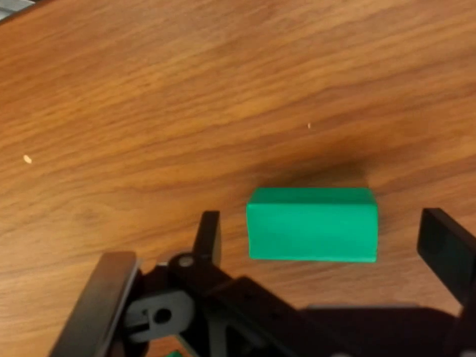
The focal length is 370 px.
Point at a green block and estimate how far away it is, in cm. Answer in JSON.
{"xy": [312, 231], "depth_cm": 16.7}
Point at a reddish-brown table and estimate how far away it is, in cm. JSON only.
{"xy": [140, 100], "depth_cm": 19.9}
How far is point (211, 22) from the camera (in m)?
0.181
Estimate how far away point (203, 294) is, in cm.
9.4
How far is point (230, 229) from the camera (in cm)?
21.2
